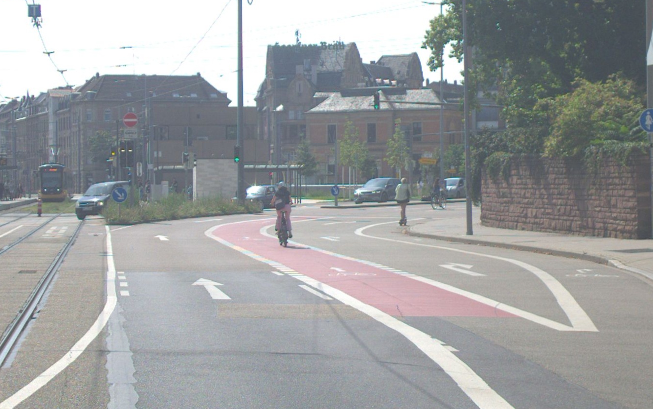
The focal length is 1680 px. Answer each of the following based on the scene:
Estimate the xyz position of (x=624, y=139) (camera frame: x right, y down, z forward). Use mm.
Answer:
(7802, -1688, 43898)

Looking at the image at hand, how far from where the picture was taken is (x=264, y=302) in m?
20.5

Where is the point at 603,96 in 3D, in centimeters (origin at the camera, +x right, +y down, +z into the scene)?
(769, -298, 4663)

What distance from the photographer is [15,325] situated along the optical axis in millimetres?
16962

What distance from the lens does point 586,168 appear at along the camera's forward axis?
156 ft

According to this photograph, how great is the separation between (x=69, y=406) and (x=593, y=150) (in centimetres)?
3711

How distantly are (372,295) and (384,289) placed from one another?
97cm

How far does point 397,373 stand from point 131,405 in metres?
3.14

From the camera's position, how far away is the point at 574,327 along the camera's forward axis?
18.3 metres

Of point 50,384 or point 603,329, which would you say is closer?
point 50,384

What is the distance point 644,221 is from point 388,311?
78.7 feet

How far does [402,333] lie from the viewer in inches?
667

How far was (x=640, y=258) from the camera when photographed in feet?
105

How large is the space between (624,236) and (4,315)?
24029 mm

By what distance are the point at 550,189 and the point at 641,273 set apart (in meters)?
23.8

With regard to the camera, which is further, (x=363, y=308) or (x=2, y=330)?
(x=363, y=308)

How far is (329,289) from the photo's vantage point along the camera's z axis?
23.0m

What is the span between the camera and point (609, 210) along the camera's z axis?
1788 inches

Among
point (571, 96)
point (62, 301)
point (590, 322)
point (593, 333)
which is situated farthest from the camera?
point (571, 96)

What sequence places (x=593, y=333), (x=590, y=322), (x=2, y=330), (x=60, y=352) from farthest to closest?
(x=590, y=322) > (x=593, y=333) > (x=2, y=330) > (x=60, y=352)

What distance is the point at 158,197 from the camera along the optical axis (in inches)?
2657

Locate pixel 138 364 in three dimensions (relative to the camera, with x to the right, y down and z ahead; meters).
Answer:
(-1.52, 1.28, 13.49)

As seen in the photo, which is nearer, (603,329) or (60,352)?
(60,352)
